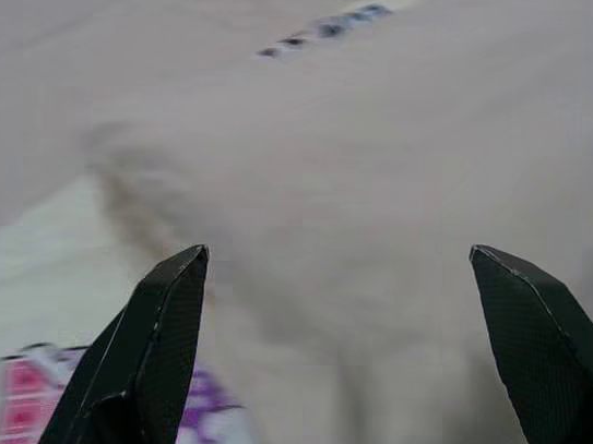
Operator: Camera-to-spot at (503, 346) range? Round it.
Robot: 4 inches
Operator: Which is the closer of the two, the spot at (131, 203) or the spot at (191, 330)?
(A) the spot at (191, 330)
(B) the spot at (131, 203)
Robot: A
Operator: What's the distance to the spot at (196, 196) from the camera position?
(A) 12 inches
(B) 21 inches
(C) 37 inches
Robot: A
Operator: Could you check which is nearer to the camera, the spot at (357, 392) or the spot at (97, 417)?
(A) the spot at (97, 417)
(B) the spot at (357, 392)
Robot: A
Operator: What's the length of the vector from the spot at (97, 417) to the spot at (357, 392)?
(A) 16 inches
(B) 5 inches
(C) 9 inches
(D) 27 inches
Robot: C
